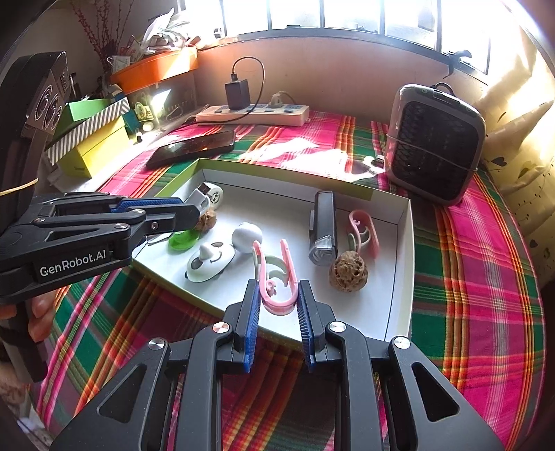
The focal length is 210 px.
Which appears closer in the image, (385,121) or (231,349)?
(231,349)

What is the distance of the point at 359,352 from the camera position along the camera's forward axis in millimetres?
61

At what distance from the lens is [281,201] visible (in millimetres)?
226

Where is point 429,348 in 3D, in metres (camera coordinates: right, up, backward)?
(0.118, -0.089, -0.114)

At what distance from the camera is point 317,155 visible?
0.950 feet

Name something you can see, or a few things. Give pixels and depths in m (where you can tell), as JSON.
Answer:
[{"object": "pink clip", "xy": [279, 305], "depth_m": 0.106}, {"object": "plaid counter", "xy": [485, 295]}]

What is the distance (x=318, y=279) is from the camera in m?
0.164

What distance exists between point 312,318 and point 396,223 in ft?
0.522

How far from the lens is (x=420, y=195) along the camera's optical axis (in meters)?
0.217

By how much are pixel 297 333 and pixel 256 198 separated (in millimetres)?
149

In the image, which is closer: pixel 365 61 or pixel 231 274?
pixel 231 274

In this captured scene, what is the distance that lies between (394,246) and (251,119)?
36.5cm

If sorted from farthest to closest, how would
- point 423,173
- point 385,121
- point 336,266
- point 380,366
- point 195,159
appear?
point 385,121 → point 195,159 → point 423,173 → point 336,266 → point 380,366

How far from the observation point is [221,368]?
6.3cm

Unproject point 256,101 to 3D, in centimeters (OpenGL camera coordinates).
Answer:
(-5.1, 35.6, -50.1)

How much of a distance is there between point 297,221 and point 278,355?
0.123 m

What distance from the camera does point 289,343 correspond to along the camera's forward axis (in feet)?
0.372

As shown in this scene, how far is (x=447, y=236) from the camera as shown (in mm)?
181
